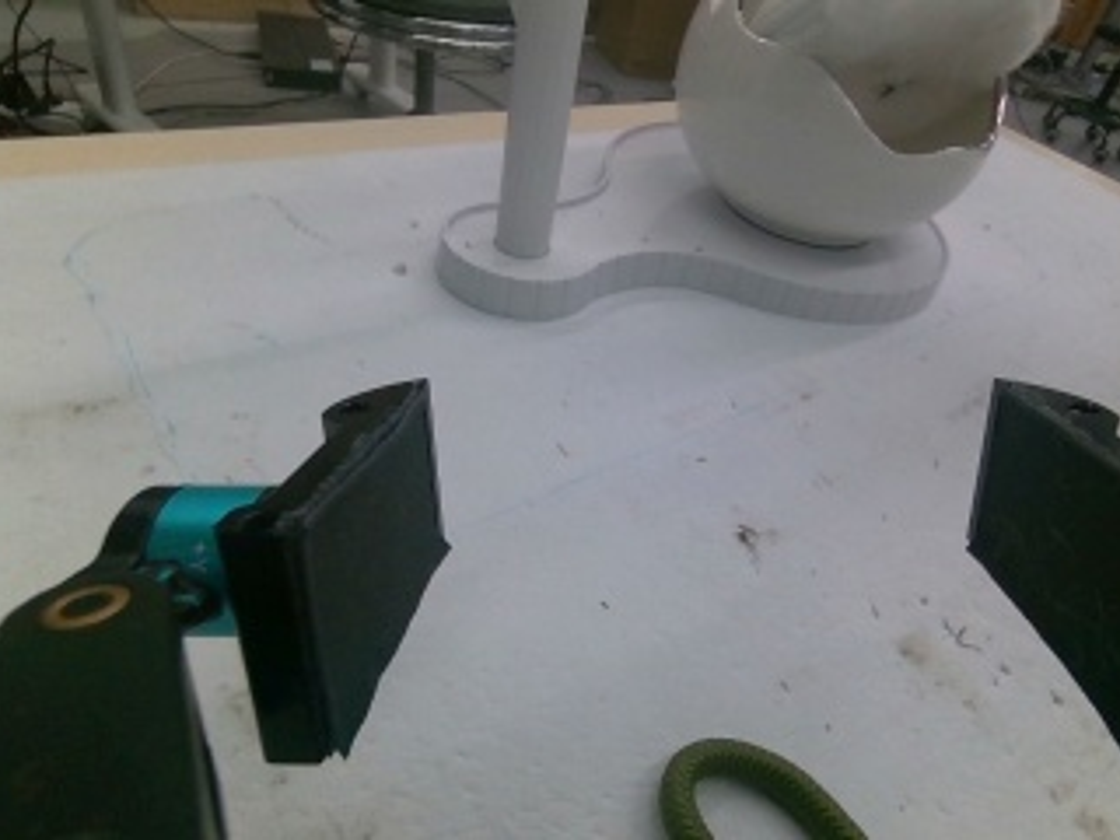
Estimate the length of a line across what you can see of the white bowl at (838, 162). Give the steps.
Physical span: about 12.2 cm
Edges: (677, 93), (968, 182)
Span in pixels = sqrt((968 - 677)^2 + (182 - 93)^2) = 304 px
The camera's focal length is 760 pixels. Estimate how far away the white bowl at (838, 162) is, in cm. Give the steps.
Depth = focal length * physical span / span in pixels = 760 * 12.2 / 304 = 30.5 cm
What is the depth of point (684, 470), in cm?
22.8
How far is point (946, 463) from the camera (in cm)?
25.8
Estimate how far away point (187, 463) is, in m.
0.189
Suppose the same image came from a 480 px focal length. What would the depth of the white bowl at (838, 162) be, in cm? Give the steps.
Depth = focal length * physical span / span in pixels = 480 * 12.2 / 304 = 19.3 cm
